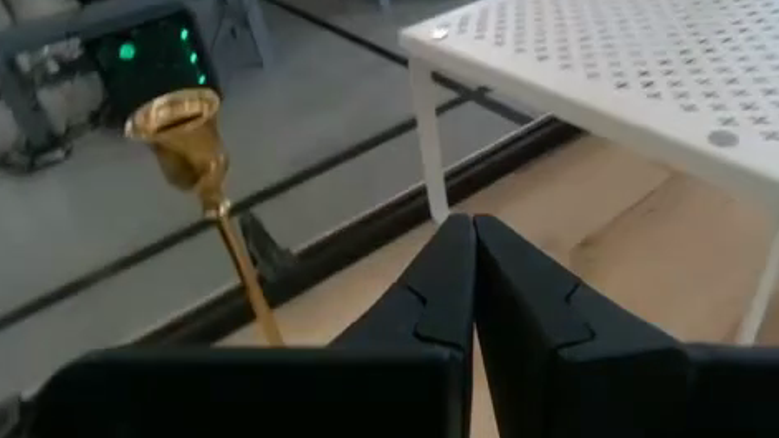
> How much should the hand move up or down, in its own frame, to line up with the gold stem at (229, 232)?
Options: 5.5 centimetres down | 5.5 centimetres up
5.5 centimetres down
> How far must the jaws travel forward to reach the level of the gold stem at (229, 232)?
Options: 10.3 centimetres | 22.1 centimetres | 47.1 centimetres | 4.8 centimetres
10.3 centimetres
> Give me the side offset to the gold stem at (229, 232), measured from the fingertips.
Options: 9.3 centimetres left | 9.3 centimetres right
9.3 centimetres left
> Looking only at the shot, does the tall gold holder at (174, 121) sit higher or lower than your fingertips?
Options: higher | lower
higher
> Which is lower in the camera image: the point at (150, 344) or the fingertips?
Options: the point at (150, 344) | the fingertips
the point at (150, 344)
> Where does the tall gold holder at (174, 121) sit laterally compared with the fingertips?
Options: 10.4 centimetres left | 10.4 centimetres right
10.4 centimetres left
